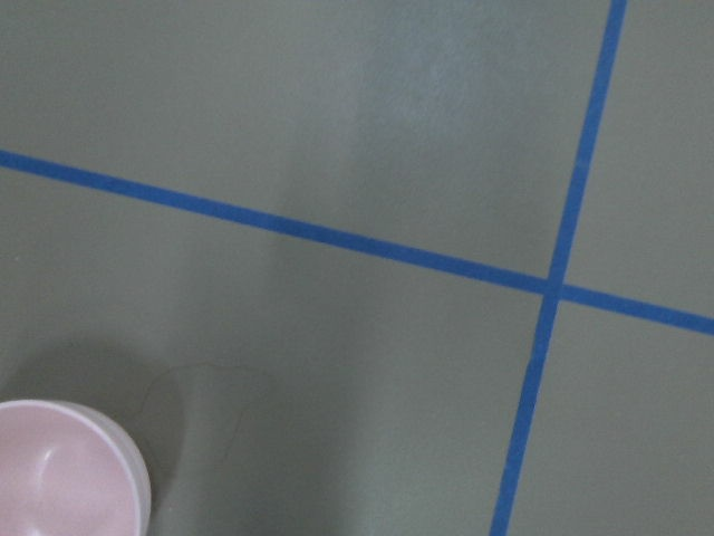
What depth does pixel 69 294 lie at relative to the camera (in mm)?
323

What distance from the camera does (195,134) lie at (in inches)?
12.97

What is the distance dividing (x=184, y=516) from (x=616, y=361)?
28.3 centimetres

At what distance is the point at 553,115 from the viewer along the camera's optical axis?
334mm

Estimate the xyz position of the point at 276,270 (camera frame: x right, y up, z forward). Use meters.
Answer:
(-0.051, -0.003, 0.326)

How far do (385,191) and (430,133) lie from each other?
0.048m

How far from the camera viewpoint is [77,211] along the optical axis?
1.072 feet

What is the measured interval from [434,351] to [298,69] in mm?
201

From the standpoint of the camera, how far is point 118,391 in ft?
1.049

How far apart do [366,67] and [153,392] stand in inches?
9.74

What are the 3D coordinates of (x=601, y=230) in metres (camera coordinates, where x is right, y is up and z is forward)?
(0.155, 0.022, 0.325)

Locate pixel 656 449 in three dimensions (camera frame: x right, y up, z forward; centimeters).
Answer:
(18.5, -11.3, 31.7)

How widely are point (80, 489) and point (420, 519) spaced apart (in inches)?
8.14

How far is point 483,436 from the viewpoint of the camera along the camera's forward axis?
0.318m

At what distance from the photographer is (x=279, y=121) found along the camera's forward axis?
0.331 metres

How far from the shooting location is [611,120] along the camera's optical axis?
333 mm

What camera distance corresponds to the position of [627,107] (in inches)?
13.14
